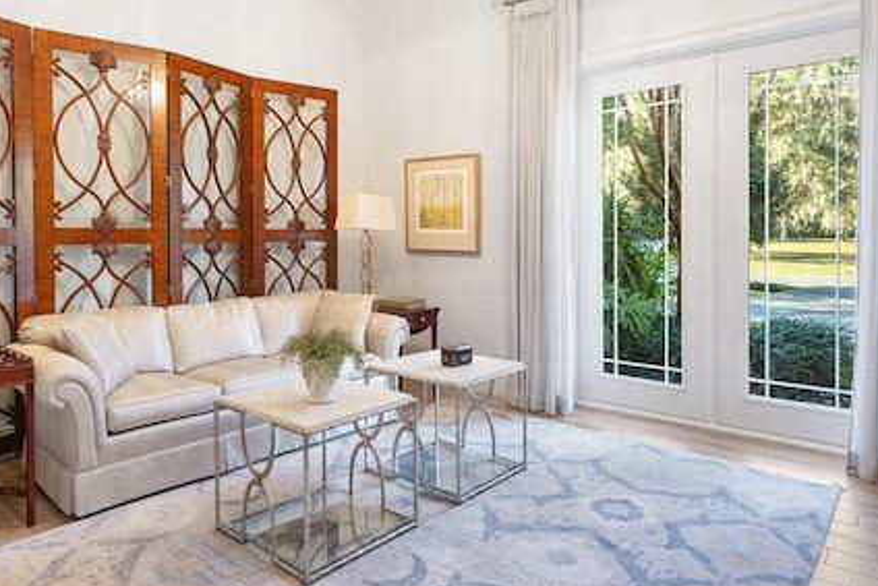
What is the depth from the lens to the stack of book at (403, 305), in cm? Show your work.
Edges: (373, 306), (426, 305)
Physical size across the line of sight ~ 39.9 cm
Apparent size = sqrt((426 - 373)**2 + (306 - 305)**2) = 53 px
Focal length ~ 660 px
Depth = focal length * physical size / apparent size = 660 * 39.9 / 53 = 496.9 cm
